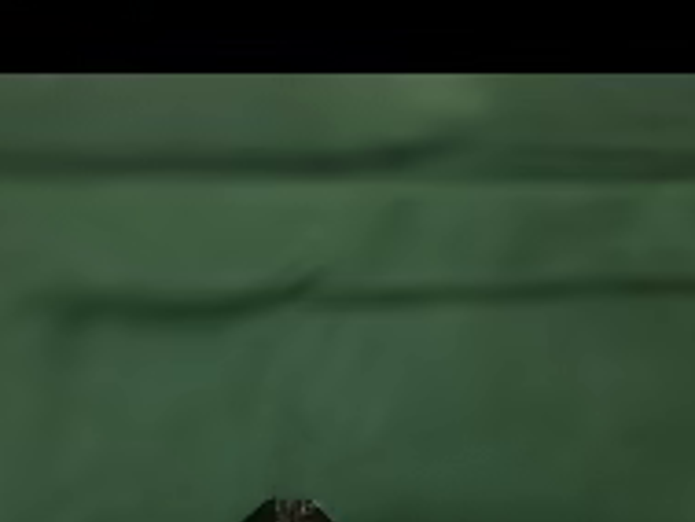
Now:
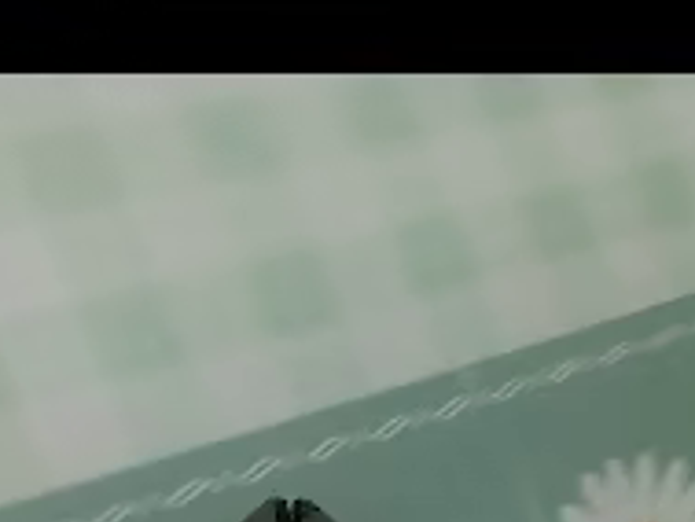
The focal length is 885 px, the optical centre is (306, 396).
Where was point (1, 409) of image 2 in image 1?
out of view
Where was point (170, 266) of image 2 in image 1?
out of view
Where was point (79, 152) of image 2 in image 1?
out of view
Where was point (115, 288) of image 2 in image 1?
out of view
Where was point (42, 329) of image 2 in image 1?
out of view
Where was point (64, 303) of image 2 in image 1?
out of view
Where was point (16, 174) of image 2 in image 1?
out of view
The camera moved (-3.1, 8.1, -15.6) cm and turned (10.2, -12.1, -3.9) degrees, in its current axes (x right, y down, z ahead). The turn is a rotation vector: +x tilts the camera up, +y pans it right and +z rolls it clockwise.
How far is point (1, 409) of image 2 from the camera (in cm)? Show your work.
Match in image 1: out of view, so can't triangulate
Depth ~ 36.0 cm
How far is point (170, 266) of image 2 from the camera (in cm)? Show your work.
Match in image 1: out of view, so can't triangulate
Depth ~ 38.9 cm
